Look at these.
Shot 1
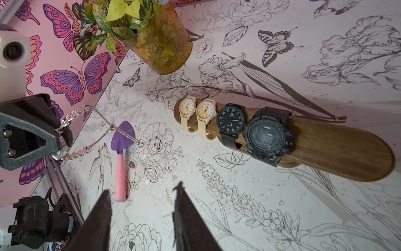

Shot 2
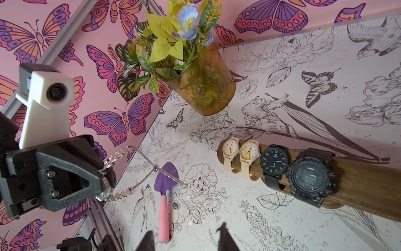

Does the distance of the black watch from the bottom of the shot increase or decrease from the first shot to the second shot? decrease
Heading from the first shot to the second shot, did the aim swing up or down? up
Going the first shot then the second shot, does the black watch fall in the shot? yes
